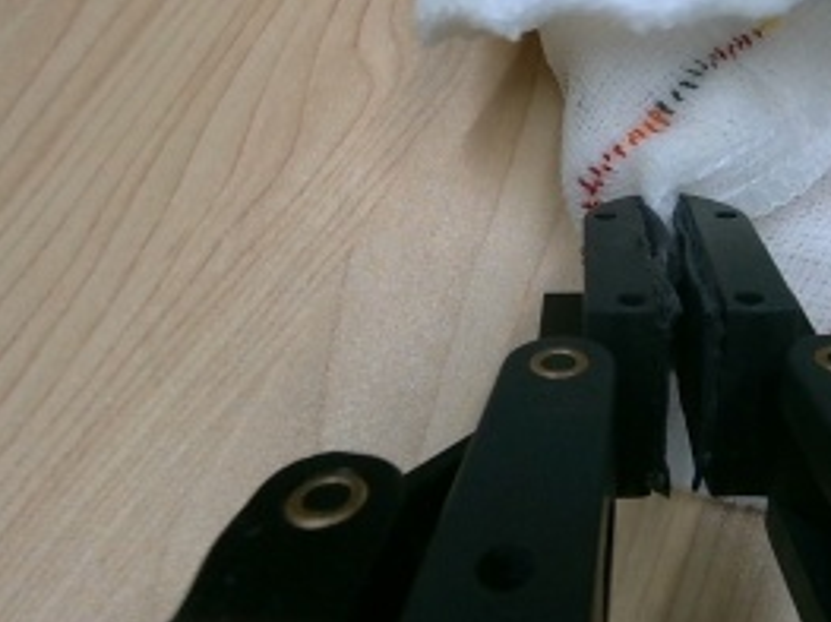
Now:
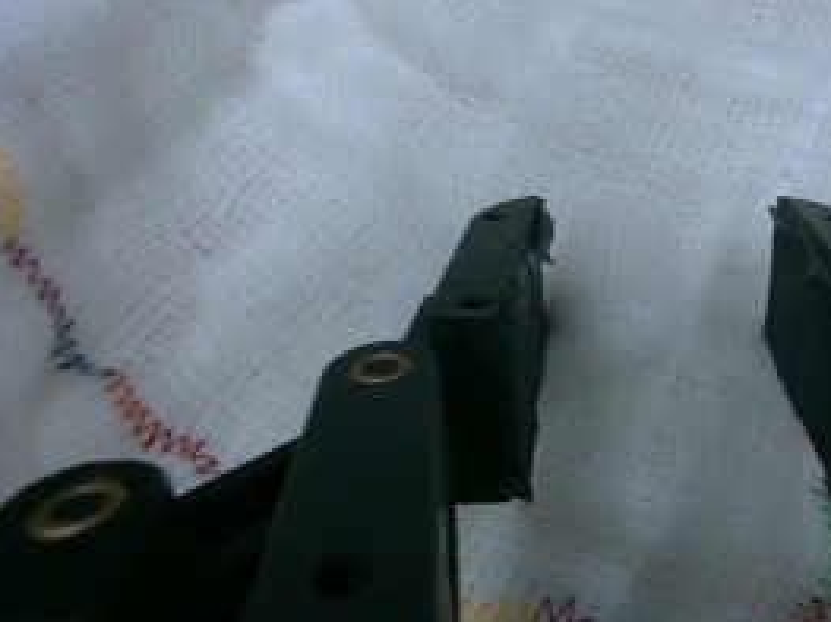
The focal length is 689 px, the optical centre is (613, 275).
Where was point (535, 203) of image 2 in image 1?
on the gripper
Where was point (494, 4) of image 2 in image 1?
out of view
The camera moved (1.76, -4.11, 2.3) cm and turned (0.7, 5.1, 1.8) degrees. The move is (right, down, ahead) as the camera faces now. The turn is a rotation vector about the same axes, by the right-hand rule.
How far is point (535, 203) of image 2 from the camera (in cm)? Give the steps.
In image 1: it moves with the camera, so can't triangulate
Depth by eye ≈ 9.7 cm
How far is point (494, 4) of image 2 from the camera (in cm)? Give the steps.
In image 1: out of view, so can't triangulate
Depth by eye ≈ 12.5 cm
